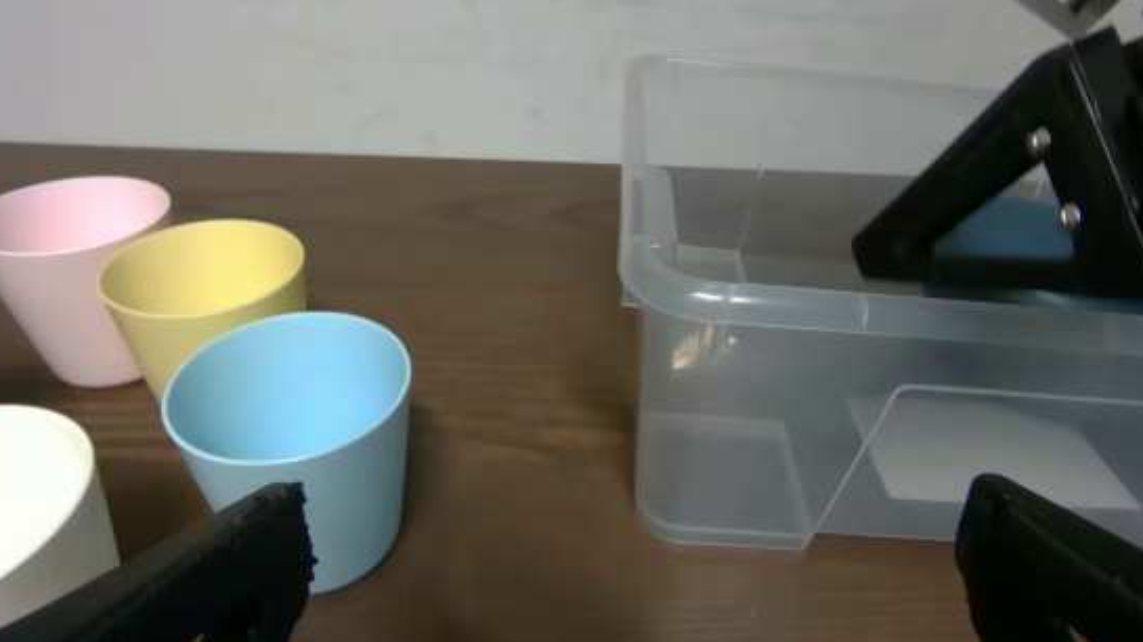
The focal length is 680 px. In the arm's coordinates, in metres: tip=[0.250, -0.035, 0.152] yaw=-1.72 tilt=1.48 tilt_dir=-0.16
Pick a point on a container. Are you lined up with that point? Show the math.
Container: at (842, 391)
Spot straight below the gripper: below the picture
Offset right in the picture ≈ 0.080 m
Offset up in the picture ≈ 0.107 m
Picture right, in the arm's axes = (cos(yaw), sin(yaw)) = (cos(-1.72), sin(-1.72)) = (-0.149, -0.989)
Picture up, in the arm's axes = (-sin(yaw), cos(yaw)) = (0.989, -0.149)
Move = offset right · picture right + offset up · picture up = 0.080 · (-0.149, -0.989) + 0.107 · (0.989, -0.149) = (0.094, -0.095) m
Target = tip + move = (0.250, -0.035) + (0.094, -0.095) = (0.344, -0.130) m
Length of the move = √(0.094² + (-0.095)²) = 0.134 m
Lined up (within 0.02 m)? 0.134 ≥ 0.02, so no
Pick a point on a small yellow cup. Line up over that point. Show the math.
Small yellow cup: at (200, 280)
Spot straight below the gripper: below the picture
Offset right in the picture ≈ -0.184 m
Offset up in the picture ≈ 0.201 m
Picture right, in the arm's axes = (cos(yaw), sin(yaw)) = (cos(-1.72), sin(-1.72)) = (-0.149, -0.989)
Picture up, in the arm's axes = (-sin(yaw), cos(yaw)) = (0.989, -0.149)
Move = offset right · picture right + offset up · picture up = -0.184 · (-0.149, -0.989) + 0.201 · (0.989, -0.149) = (0.226, 0.152) m
Target = tip + move = (0.250, -0.035) + (0.226, 0.152) = (0.476, 0.117) m
Length of the move = √(0.226² + 0.152²) = 0.272 m
Lined up before moving (within 0.02 m)? 0.272 ≥ 0.02, so no
